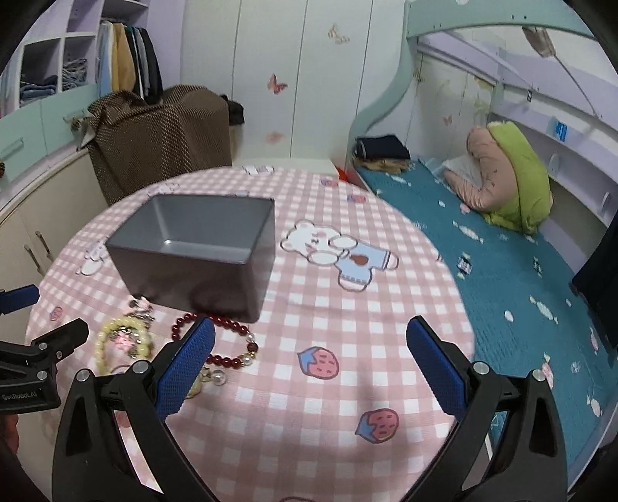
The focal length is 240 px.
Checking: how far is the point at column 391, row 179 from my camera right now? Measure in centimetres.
That's 122.4 centimetres.

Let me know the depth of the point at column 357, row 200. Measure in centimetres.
37.4 centimetres or so.

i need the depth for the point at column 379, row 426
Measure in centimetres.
It's 12.6 centimetres away.

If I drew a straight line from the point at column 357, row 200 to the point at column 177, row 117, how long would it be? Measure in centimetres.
roughly 68.7 centimetres

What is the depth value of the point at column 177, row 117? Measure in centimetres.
About 62.5 centimetres from the camera.

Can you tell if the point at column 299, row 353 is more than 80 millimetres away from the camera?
yes

